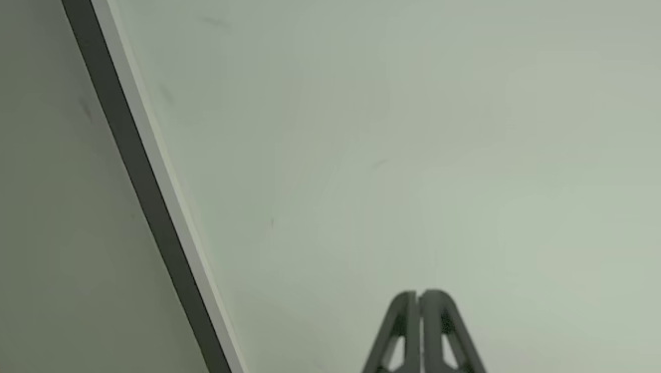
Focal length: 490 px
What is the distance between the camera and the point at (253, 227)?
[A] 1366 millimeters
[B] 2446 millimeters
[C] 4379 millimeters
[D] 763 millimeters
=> D
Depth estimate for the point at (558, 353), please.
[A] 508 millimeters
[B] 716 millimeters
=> B
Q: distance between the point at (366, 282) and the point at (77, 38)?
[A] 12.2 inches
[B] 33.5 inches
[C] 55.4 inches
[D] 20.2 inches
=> D
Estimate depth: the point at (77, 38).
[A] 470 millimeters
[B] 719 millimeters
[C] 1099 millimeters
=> B
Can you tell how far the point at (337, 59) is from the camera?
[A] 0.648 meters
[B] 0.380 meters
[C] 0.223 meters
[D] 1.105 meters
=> A
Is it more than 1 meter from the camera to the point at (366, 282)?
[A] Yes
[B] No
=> B
